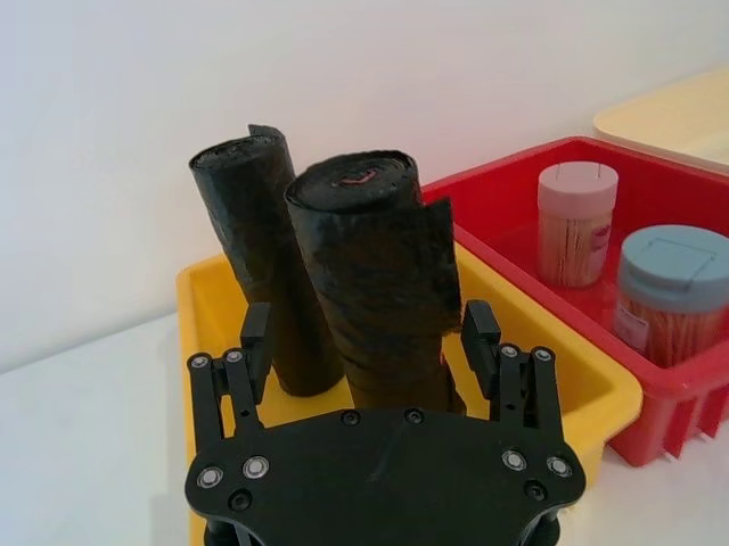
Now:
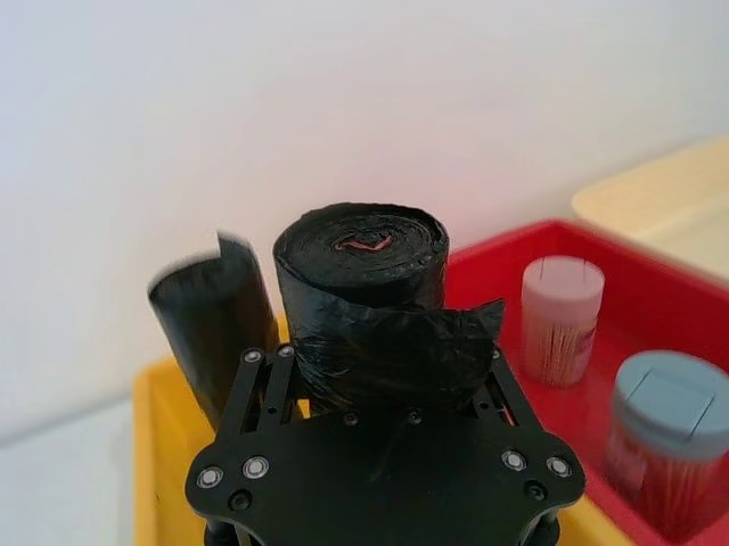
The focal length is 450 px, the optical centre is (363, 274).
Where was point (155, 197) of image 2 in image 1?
[190, 142]
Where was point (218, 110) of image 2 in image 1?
[240, 62]
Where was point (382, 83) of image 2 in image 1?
[386, 31]
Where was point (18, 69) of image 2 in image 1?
[75, 31]
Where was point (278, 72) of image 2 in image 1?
[291, 24]
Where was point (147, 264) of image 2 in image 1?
[186, 205]
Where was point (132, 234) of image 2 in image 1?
[173, 177]
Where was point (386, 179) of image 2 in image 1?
[395, 122]
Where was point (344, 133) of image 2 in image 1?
[354, 79]
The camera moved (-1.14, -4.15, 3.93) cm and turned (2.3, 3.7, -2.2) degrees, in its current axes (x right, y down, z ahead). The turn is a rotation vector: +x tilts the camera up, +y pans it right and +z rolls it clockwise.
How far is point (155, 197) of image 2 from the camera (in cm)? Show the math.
Match in image 1: (190, 142)
Lens distortion: small
Without the rotation = (190, 142) rotated by (-2.3, -3.7, 2.2) degrees = (163, 151)
Shift in y = 151 - 197 = -46 px
Pixels from centre = 151 - 274 = -123 px
Depth = (focal length * move down - pixels from centre * move ahead) / shift = (450 * (-4.15) - (-123) * 3.93) / (-46) = (-1867.5 - (-483.39)) / (-46) = -1384.11 / (-46) = 30.1 cm
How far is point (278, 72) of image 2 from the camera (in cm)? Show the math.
Match in image 1: (291, 24)
Lens distortion: small
Without the rotation = (291, 24) rotated by (-2.3, -3.7, 2.2) degrees = (272, 41)
Shift in y = 41 - 72 = -31 px
Pixels from centre = 41 - 274 = -233 px
Depth = (focal length * move down - pixels from centre * move ahead) / shift = (450 * (-4.15) - (-233) * 3.93) / (-31) = (-1867.5 - (-915.69)) / (-31) = -951.81 / (-31) = 30.7 cm
